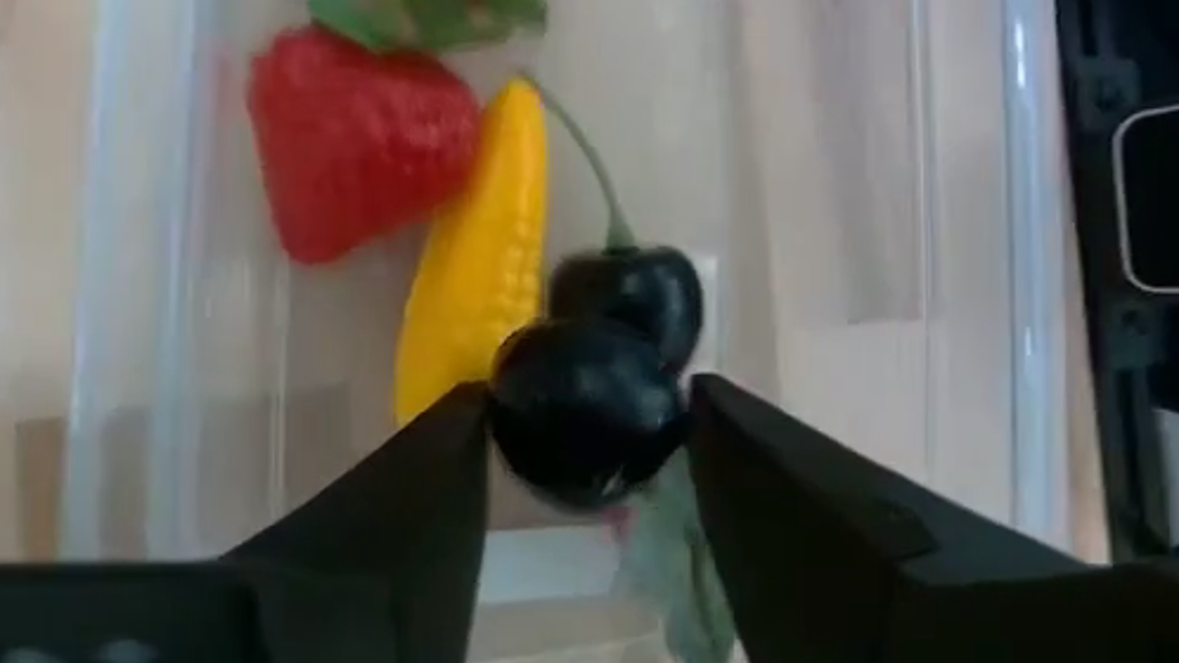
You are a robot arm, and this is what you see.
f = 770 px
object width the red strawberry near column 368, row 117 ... 3 centimeters
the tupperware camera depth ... 17 centimeters
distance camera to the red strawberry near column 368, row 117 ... 11 centimeters
